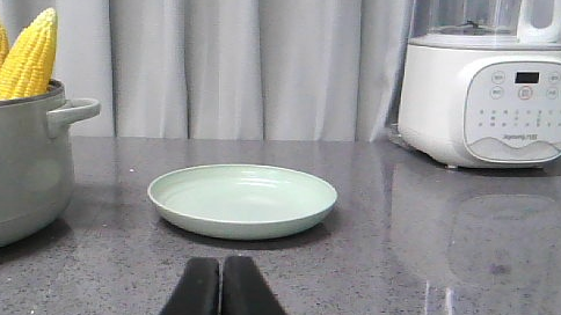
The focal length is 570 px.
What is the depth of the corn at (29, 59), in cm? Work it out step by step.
Real span ≈ 4.2 cm
Endpoints: (11, 50), (51, 71)
Span in pixels = √((51 - 11)² + (71 - 50)²) = 45 px
Distance from the camera = focal length × real span / span in pixels = 570 × 4.2 / 45 = 53.2 cm
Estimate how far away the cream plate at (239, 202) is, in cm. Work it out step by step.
Real span ≈ 18.6 cm
Endpoints: (152, 202), (334, 202)
Span in pixels = 334 - 152 = 182 px
Distance from the camera = focal length × real span / span in pixels = 570 × 18.6 / 182 = 58.3 cm
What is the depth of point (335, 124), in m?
0.964
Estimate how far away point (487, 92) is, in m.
0.735
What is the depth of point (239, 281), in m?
0.103
